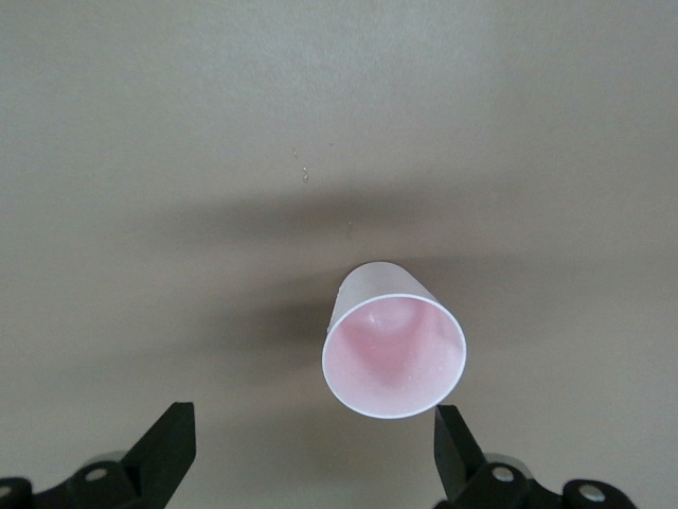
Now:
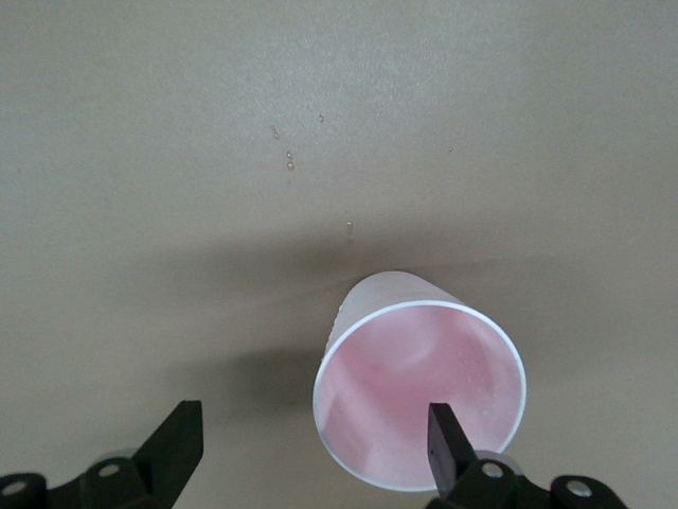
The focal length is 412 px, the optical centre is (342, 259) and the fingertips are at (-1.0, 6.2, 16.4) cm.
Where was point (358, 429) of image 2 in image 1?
[351, 377]
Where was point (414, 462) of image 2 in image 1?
[389, 400]
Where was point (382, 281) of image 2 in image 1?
[376, 272]
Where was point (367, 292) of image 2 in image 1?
[363, 280]
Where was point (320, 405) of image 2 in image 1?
[326, 361]
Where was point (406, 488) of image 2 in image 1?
[382, 416]
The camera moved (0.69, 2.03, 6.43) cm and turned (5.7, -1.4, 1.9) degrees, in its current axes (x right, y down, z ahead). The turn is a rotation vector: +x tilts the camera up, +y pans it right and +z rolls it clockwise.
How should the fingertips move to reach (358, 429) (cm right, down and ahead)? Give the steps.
In image 1: (351, 377)
Lens distortion: small
Corrected for the turn = (351, 377) rotated by (-5.7, 1.4, -1.9) degrees = (366, 422)
Disparity in x = 366 − 358 = 8 px, too small to triangulate
Estimated depth ≈ 16.7 cm
Right of the camera = (x − centre x) × depth ÷ focal length = (358 − 342) × 16.7 ÷ 412 = 0.6 cm
Down from the camera = (y − centre y) × depth ÷ focal length = (429 − 259) × 16.7 ÷ 412 = 6.9 cm
From the fingertips = (right, down, depth) − fingertips = (0.6, 6.9, 16.7) − (-1.0, 6.2, 16.4) = (1.6, 0.7, 0.3) cm
If I closed now, would that point be between the fingertips? yes
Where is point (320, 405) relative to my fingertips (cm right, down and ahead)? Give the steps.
In image 1: (326, 361)
Lens distortion: small
Corrected for the turn = (326, 361) rotated by (-5.7, 1.4, -1.9) degrees = (340, 406)
Disparity in x = 340 − 320 = 20 px
Pixels from centre = 340 − 342 = -2 px
Depth = (focal length × move right − pixels from centre × move ahead) ÷ disparity = (412 × 0.69 − (-2) × 6.43) ÷ 20 = (284.28 − (-12.86)) ÷ 20 = 297.14 ÷ 20 = 14.9 cm
Right of the camera = (x − centre x) × depth ÷ focal length = (320 − 342) × 14.9 ÷ 412 = -0.8 cm
Down from the camera = (y − centre y) × depth ÷ focal length = (405 − 259) × 14.9 ÷ 412 = 5.3 cm
From the fingertips = (right, down, depth) − fingertips = (-0.8, 5.3, 14.9) − (-1.0, 6.2, 16.4) = (0.2, -0.9, -1.5) cm
If I closed now, would that point be between the fingertips? maybe
